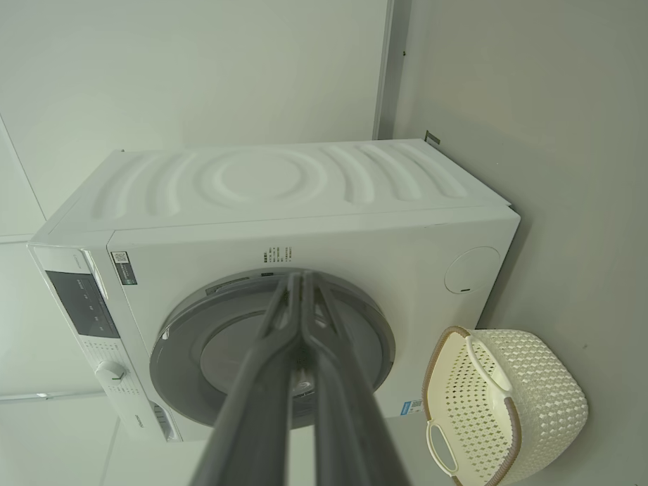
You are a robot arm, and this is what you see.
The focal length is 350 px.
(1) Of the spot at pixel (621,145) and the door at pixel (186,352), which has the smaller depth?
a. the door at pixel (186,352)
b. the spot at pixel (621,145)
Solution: b
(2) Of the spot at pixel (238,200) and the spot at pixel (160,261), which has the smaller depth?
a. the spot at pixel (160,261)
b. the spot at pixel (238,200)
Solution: a
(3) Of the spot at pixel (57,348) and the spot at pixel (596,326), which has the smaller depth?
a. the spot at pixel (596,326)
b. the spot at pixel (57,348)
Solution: a
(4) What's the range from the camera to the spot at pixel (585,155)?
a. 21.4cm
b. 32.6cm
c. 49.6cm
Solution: c
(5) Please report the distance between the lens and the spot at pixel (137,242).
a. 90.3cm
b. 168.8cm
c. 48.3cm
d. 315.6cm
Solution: c
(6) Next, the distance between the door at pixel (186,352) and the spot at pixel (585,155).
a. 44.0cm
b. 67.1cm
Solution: b
